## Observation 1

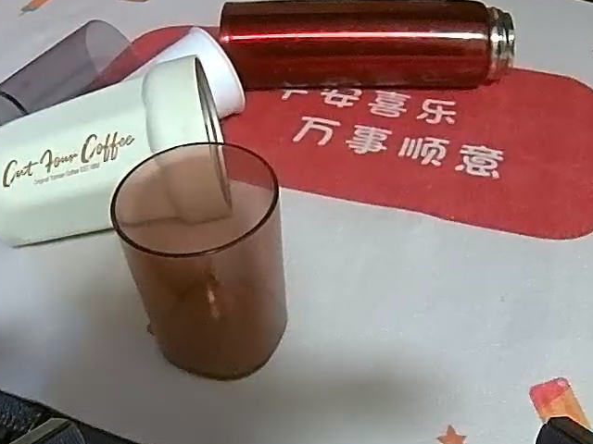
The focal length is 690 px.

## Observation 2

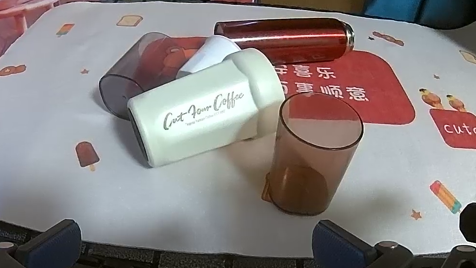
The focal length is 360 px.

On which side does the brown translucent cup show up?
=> Right.
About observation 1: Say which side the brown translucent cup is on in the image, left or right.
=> Left.
